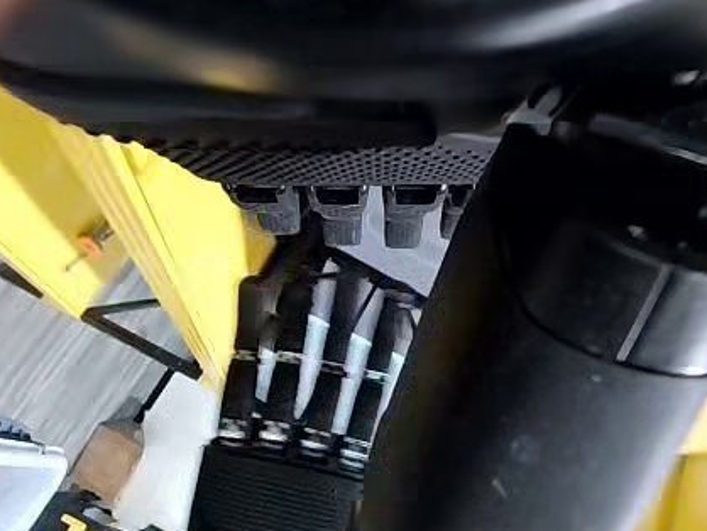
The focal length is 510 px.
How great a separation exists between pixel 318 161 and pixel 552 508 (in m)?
0.067

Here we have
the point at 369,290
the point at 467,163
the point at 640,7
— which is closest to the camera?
the point at 640,7

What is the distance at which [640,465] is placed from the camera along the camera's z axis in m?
0.058

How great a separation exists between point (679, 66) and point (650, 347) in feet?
0.097

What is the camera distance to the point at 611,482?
59 mm

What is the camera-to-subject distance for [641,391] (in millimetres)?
54

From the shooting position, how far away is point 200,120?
0.069 metres

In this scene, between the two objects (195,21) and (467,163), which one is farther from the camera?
(467,163)

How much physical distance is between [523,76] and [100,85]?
5.0 cm

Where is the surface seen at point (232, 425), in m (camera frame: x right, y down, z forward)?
(-0.048, 0.064, 0.207)

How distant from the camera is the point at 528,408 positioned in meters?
0.059

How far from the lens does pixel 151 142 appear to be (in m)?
0.083

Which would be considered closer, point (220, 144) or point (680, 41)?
point (680, 41)

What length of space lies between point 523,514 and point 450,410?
0.052 ft

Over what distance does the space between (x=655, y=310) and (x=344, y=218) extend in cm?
9.4

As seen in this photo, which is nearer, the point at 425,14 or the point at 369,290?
the point at 425,14

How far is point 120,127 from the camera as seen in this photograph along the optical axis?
7.2cm

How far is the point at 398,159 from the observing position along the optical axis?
86 millimetres

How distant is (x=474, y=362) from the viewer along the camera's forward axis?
6.2 centimetres

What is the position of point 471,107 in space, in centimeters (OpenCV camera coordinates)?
(1.4, -1.9, 6.0)

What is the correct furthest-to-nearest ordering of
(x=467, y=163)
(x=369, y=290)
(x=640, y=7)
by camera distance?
(x=369, y=290), (x=467, y=163), (x=640, y=7)

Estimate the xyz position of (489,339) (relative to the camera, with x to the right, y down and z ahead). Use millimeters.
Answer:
(16, 9, 60)
